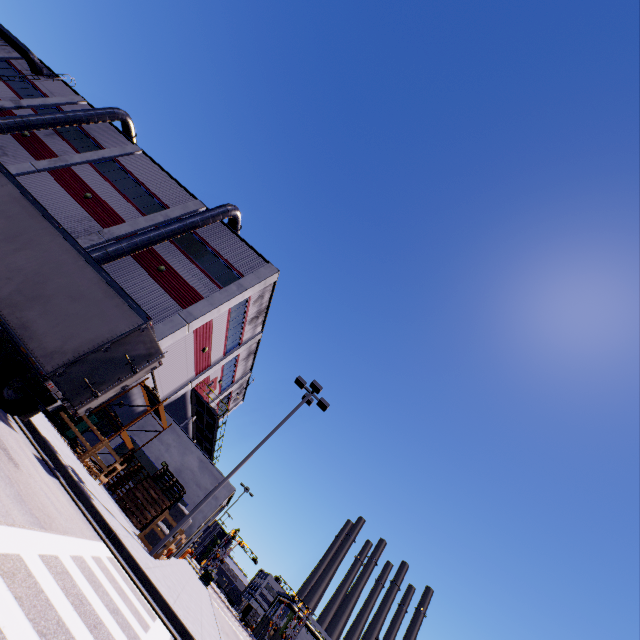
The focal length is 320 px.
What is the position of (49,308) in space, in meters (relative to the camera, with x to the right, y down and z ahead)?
(-7.42, -0.32, 8.78)

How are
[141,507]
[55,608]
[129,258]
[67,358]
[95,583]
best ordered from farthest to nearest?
[129,258] → [141,507] → [67,358] → [95,583] → [55,608]

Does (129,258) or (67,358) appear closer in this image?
(67,358)

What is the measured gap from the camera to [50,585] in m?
4.14

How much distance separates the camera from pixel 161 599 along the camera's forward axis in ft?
27.9

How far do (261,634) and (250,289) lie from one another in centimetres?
9663

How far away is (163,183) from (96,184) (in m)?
4.43

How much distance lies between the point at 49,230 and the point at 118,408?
12640 millimetres

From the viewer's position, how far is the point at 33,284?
9078 millimetres

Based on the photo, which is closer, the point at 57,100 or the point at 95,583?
the point at 95,583

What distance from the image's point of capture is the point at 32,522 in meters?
5.11

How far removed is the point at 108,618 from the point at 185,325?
1461cm

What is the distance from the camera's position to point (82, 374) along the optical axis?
8.38 m

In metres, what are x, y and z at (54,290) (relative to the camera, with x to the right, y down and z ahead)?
(-7.58, -0.84, 9.14)

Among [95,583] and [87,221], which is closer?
[95,583]

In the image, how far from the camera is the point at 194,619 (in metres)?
10.6

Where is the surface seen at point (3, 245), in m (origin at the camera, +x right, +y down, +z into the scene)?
(-9.47, -2.23, 9.58)

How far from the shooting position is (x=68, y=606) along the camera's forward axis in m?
4.17

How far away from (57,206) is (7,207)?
12895mm

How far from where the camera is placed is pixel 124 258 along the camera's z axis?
20.0 meters

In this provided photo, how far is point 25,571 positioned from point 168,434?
20.3 metres

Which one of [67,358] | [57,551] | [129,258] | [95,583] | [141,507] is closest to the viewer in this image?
[57,551]

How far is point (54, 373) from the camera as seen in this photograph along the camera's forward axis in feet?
25.8
